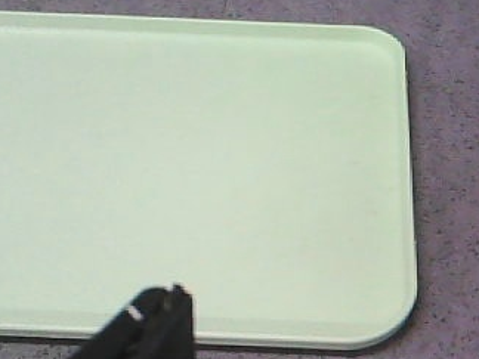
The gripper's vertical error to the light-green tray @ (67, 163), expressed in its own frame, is 91 mm down.
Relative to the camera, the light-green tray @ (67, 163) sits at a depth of 419 mm.
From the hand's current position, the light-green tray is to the left.
